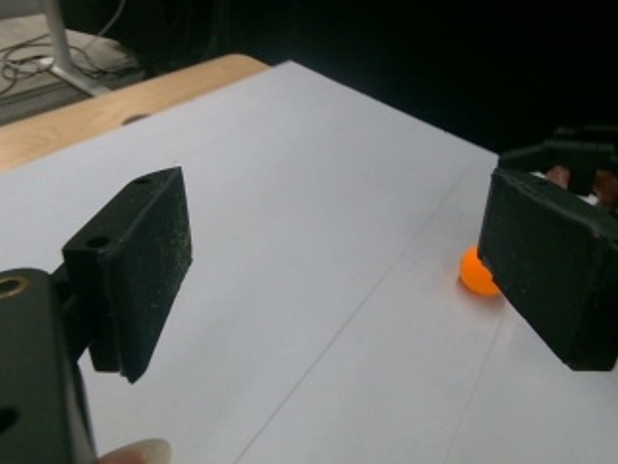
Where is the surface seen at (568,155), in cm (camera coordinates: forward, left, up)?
(32.5, -20.2, 5.9)

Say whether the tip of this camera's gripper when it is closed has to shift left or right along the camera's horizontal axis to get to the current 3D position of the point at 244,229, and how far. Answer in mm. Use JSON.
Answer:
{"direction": "left", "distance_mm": 58}

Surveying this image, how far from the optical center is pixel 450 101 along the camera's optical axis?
3.715ft

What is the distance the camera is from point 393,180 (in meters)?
0.439

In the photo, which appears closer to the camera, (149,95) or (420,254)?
(420,254)

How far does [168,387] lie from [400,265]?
19.9 centimetres

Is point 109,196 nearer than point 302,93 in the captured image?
Yes

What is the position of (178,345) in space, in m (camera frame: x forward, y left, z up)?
(0.260, 0.081, -0.070)

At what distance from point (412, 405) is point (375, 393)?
24mm

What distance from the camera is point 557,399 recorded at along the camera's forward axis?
278 mm

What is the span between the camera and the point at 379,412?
0.820 feet

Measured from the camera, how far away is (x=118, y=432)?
8.55 inches

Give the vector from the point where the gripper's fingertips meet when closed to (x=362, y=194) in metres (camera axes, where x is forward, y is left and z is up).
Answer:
(0.303, -0.047, 0.032)

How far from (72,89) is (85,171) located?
1701 mm

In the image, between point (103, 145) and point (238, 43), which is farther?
point (238, 43)

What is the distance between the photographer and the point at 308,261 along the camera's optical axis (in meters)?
0.331

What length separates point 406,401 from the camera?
0.259 meters

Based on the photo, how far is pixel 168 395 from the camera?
23.6 centimetres

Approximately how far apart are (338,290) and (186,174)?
18.0 cm

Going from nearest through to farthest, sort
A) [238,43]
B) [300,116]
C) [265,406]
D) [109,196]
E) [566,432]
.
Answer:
[265,406], [566,432], [109,196], [300,116], [238,43]

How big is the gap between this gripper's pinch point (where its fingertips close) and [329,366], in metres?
0.183

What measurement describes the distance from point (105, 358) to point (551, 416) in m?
0.287

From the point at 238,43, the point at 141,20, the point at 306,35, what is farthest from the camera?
the point at 141,20

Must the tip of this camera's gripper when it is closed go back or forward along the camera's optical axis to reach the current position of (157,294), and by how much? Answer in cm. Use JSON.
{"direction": "back", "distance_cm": 1.8}

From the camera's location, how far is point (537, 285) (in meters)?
0.090

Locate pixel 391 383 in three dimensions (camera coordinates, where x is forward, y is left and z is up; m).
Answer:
(0.266, -0.052, -0.096)

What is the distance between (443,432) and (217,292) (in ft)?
0.556
